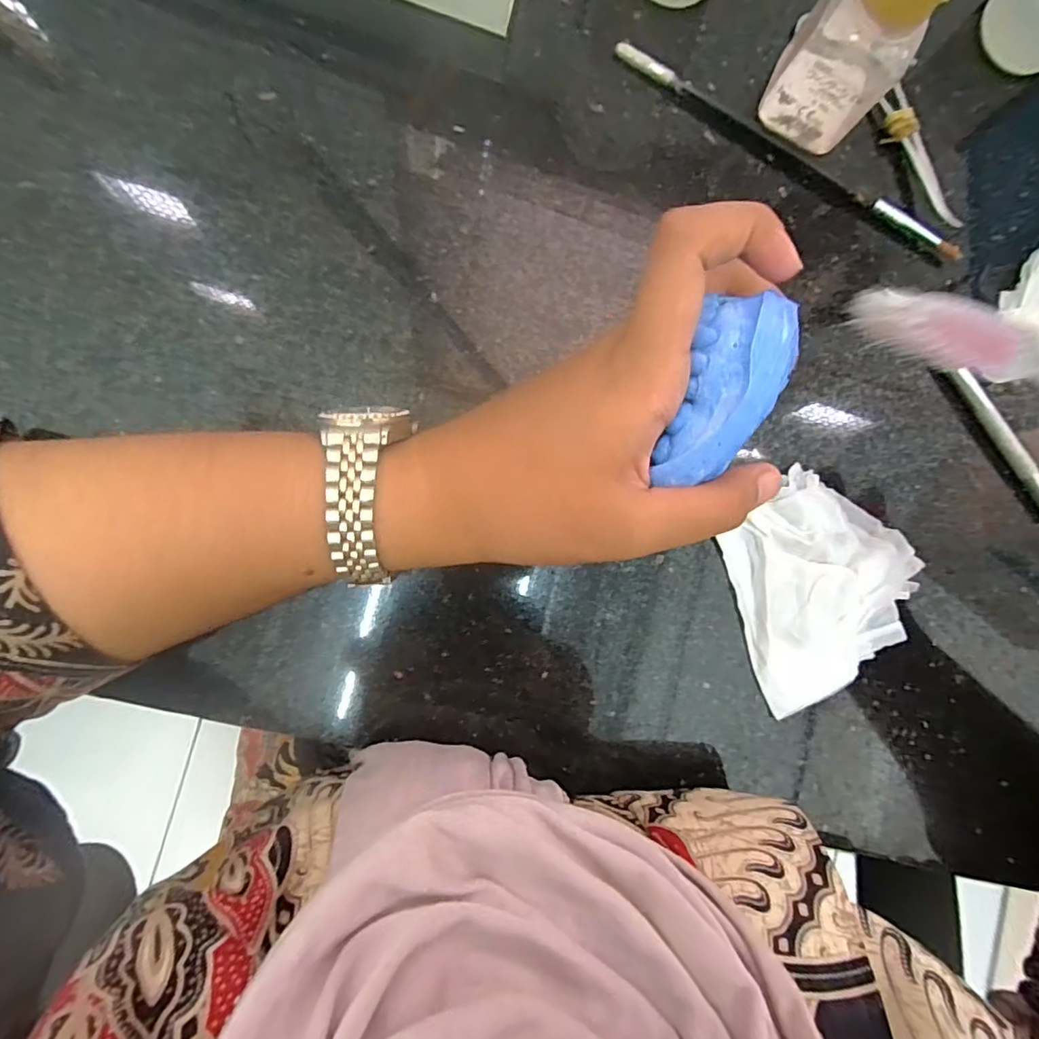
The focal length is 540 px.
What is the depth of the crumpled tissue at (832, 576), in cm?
24.7
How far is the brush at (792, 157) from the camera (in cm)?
25.7
